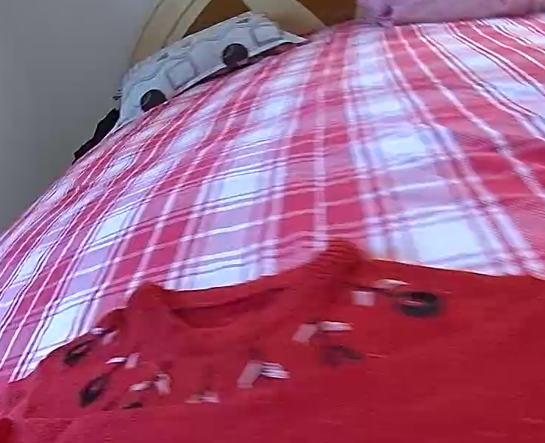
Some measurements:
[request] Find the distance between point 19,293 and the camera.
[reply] 50.4 cm
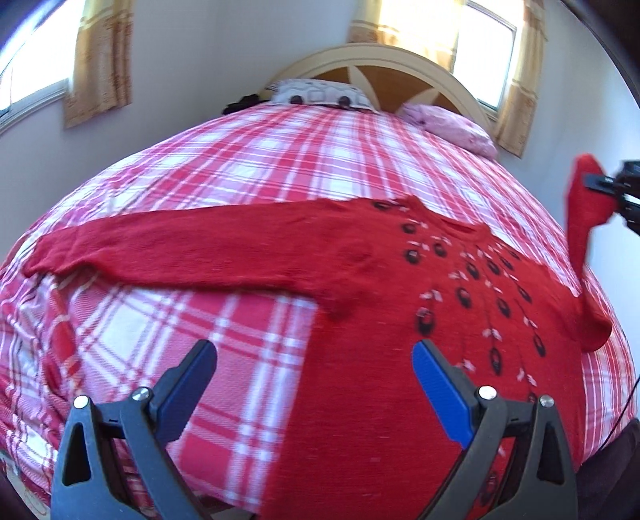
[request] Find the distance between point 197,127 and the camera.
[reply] 61.7 cm
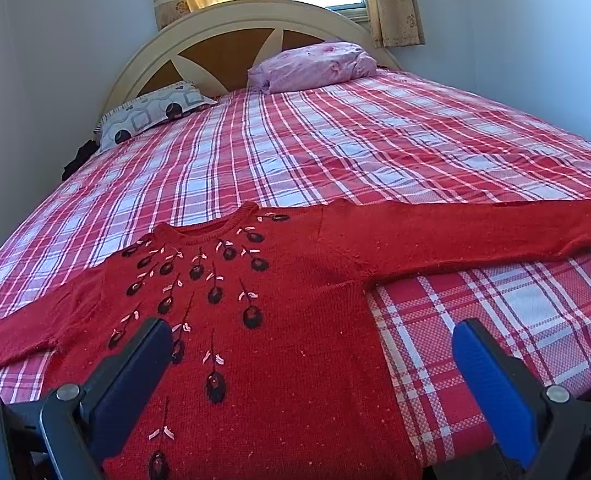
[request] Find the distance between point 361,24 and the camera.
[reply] 167.0 cm
